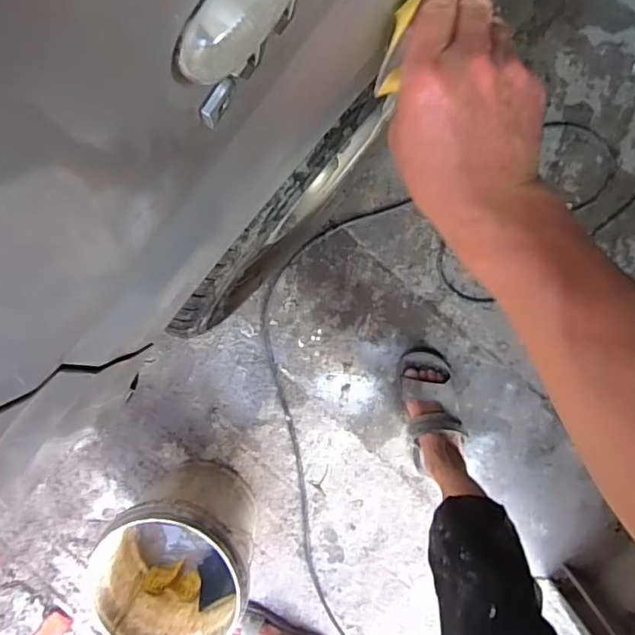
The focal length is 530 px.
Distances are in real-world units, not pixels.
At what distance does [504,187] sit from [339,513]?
3.032 ft

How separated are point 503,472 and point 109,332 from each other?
92.0 cm

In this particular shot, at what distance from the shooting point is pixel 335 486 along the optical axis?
1.08 m

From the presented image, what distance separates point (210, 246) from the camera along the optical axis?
33.7 centimetres

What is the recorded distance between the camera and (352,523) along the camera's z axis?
108.3cm

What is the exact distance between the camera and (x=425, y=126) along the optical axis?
0.930ft

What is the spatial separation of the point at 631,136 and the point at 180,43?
104.3 cm

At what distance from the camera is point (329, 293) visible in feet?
3.34

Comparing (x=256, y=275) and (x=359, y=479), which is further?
(x=359, y=479)

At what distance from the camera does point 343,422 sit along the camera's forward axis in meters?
1.05

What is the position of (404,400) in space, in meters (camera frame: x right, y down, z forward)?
(0.162, 0.156, 1.014)

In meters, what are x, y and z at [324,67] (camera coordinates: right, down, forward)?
(0.003, -0.136, 0.290)

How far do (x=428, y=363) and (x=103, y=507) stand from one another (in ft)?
2.39

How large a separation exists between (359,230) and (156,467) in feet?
2.07

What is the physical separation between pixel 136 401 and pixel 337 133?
31.15 inches

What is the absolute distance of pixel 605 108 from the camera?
97.2cm

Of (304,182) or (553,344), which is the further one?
(304,182)

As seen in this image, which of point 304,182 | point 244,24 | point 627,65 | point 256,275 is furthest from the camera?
point 627,65

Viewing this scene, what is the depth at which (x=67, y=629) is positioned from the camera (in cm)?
115.2

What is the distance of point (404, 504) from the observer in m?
1.07

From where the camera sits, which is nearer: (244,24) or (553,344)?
(244,24)

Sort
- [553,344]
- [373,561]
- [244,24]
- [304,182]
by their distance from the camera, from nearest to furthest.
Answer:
[244,24] < [553,344] < [304,182] < [373,561]

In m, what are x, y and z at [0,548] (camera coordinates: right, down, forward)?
(-0.693, 0.505, 1.135)
